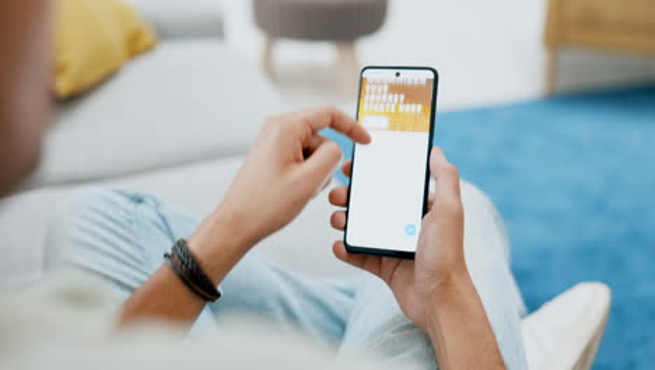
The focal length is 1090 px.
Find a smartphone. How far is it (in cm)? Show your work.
Position in the image: (391, 161)
Edge pixels: (379, 254), (403, 67)
Apparent span = sqrt((403 - 379)**2 + (254 - 67)**2) = 189 px
Real span ~ 15.3 cm
Distance = focal length * real span / apparent span = 1090 * 15.3 / 189 = 88.2 cm
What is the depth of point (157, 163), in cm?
129.3
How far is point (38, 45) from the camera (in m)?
0.479
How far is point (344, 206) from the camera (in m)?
0.898
